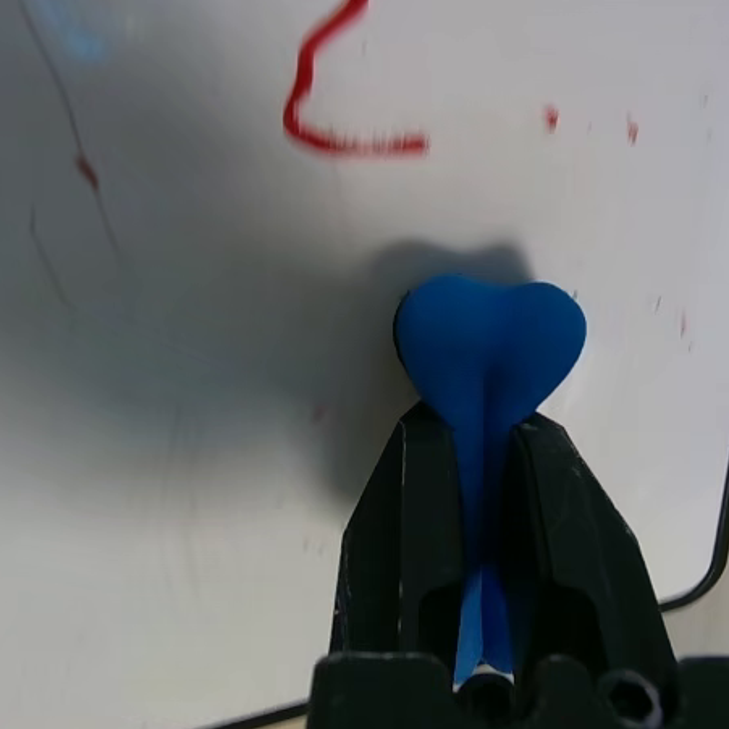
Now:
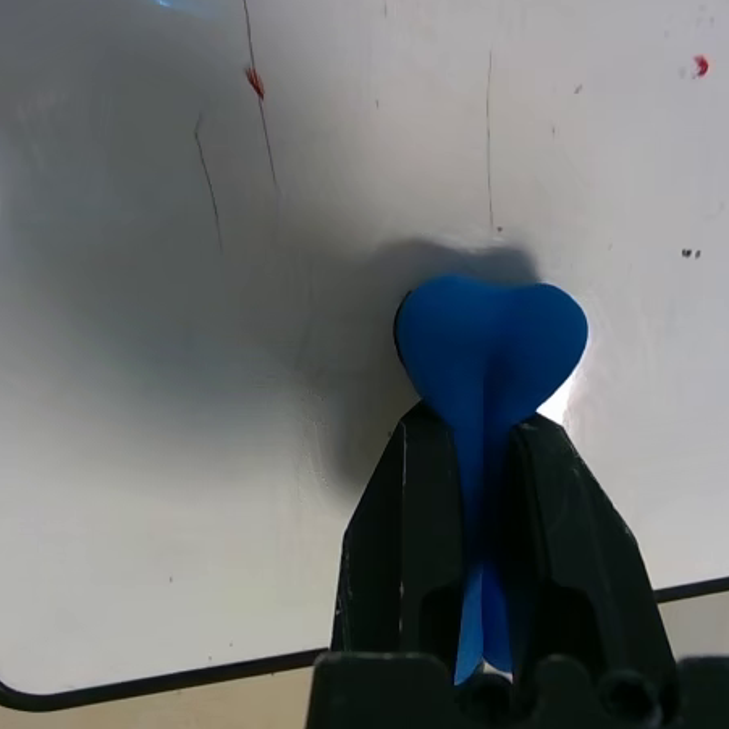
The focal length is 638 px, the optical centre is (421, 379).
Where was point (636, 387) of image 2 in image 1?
[571, 416]
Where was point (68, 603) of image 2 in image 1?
[46, 683]
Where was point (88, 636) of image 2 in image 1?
[69, 711]
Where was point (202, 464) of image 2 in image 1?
[159, 537]
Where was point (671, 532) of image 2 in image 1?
hidden
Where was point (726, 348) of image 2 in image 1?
[654, 370]
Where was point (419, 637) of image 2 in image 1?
on the gripper
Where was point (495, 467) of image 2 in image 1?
on the gripper
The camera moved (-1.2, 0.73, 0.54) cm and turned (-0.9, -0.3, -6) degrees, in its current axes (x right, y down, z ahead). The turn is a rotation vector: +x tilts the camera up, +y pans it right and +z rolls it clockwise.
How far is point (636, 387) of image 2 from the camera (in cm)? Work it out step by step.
Match in image 1: (571, 416)
Lens distortion: small
Corrected for the turn = (571, 416) rotated by (0.9, 0.3, 6) degrees = (570, 422)
Parallax in x = 570 - 636 = -66 px
Pixels from centre = 570 - 421 = 149 px
Depth = (focal length · move right - pixels from centre · move ahead) / parallax = (638 · (-1.2) - 149 · 0.54) / (-66) = (-765.6 - 80.46) / (-66) = -846.06 / (-66) = 12.8 cm
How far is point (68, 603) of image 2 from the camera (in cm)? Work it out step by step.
Match in image 1: (46, 683)
Lens distortion: small
Corrected for the turn = (46, 683) rotated by (0.9, 0.3, 6) degrees = (24, 630)
Parallax in x = 24 - 68 = -44 px
Pixels from centre = 24 - 421 = -397 px
Depth = (focal length · move right - pixels from centre · move ahead) / parallax = (638 · (-1.2) - (-397) · 0.54) / (-44) = (-765.6 - (-214.38)) / (-44) = -551.22 / (-44) = 12.5 cm
